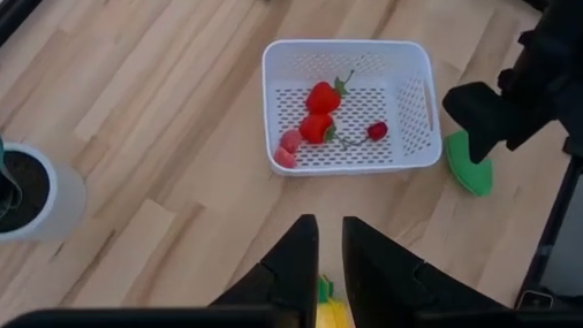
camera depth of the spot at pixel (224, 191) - 18.1 inches.
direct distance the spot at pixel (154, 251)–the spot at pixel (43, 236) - 4.5 inches.
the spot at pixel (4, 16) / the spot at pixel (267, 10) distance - 12.8 inches.
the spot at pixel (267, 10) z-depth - 20.5 inches.
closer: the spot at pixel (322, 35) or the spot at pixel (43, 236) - The spot at pixel (43, 236).
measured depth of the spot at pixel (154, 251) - 17.1 inches.
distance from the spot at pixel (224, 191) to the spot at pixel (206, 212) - 1.3 inches.
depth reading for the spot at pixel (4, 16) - 18.0 inches.
